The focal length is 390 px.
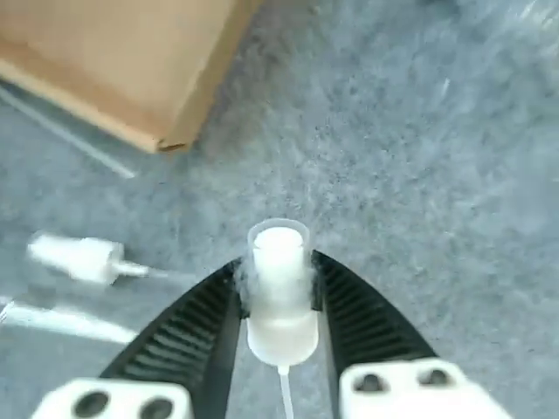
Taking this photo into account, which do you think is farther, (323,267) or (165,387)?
(323,267)

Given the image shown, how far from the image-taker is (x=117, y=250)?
0.20 meters

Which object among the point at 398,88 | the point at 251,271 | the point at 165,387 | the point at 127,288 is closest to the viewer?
the point at 165,387

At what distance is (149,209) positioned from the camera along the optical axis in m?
0.20

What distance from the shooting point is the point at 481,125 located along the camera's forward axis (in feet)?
0.59

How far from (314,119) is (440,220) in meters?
0.08

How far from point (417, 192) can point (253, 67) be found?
0.318 feet

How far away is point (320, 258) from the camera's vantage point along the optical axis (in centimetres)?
12.7

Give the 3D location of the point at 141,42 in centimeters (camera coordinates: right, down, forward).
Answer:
(-6.3, -7.6, 18.1)

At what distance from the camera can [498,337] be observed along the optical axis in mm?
203

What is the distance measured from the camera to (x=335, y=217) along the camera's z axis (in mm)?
197

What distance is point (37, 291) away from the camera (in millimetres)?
225

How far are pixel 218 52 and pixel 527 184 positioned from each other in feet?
0.49

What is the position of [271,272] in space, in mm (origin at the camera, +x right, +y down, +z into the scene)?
(-2, 19, 118)

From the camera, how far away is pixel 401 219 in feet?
0.64

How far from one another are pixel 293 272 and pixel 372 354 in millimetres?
38

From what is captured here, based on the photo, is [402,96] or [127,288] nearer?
[402,96]
